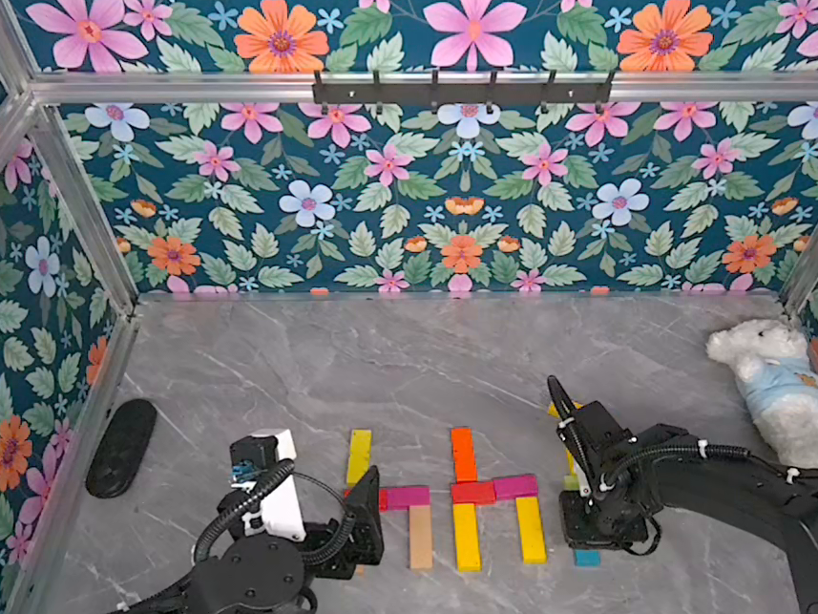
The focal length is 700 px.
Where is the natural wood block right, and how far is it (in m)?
(422, 518), 0.953 m
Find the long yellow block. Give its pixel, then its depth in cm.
(361, 446), 102.5 cm
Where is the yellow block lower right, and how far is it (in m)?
(465, 518), 0.952 m
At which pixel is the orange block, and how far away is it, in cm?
(464, 448), 102.6 cm
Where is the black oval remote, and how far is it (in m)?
(115, 463), 0.980 m
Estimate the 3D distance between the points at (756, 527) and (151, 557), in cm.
74.4
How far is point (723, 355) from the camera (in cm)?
108.6
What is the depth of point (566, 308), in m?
1.216
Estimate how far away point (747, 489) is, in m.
0.567
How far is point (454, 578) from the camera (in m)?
0.913
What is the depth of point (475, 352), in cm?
114.7
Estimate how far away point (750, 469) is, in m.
0.589
